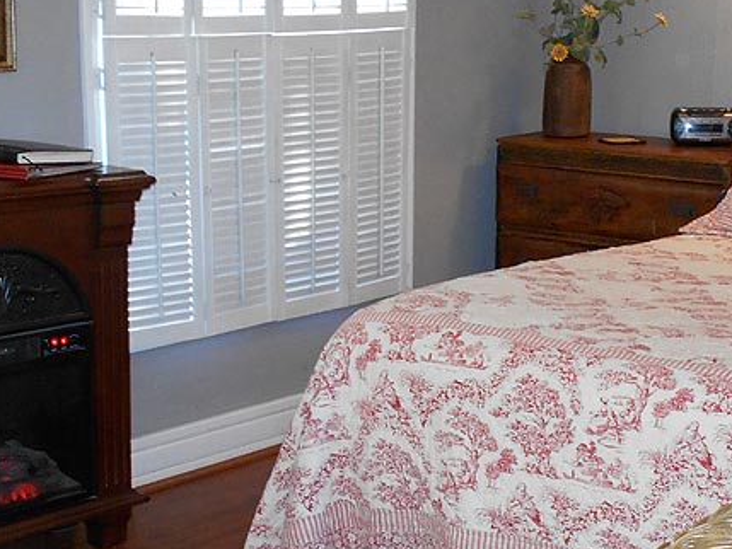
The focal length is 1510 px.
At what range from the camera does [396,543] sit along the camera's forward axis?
9.27 feet

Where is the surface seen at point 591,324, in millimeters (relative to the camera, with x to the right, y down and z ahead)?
(408, 91, 2716)

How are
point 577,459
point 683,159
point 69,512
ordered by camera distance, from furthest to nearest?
point 683,159, point 69,512, point 577,459

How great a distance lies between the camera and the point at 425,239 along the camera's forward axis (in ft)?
15.5

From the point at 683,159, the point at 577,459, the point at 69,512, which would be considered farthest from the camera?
the point at 683,159

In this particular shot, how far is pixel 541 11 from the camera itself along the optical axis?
4.98 m

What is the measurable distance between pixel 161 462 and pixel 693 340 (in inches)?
72.0

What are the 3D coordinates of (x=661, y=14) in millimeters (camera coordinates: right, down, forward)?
(932, -819, 4780)

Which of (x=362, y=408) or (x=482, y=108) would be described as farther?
(x=482, y=108)

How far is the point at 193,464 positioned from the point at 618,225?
1.43 metres

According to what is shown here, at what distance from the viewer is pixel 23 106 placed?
360cm

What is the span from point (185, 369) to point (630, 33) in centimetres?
186

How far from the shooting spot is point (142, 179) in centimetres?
335

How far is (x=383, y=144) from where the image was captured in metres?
4.47

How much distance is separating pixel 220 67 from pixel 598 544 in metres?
1.87

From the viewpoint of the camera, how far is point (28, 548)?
11.6 feet

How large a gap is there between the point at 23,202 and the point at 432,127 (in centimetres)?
179

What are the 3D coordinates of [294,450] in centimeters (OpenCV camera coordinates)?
(-14, 34, 290)

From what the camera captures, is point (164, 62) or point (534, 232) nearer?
point (164, 62)

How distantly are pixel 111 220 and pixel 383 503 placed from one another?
951 millimetres

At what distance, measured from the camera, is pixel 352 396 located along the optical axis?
2.83 meters

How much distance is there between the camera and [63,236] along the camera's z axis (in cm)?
326

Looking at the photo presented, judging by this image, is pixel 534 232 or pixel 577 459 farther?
pixel 534 232
